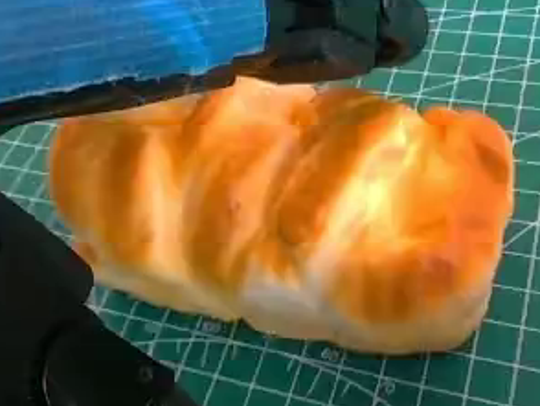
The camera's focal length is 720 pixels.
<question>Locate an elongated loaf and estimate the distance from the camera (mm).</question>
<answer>(x=289, y=212), 156 mm</answer>
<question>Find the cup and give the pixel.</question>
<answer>can't see any cup</answer>
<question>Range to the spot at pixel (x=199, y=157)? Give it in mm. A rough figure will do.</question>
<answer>166</answer>
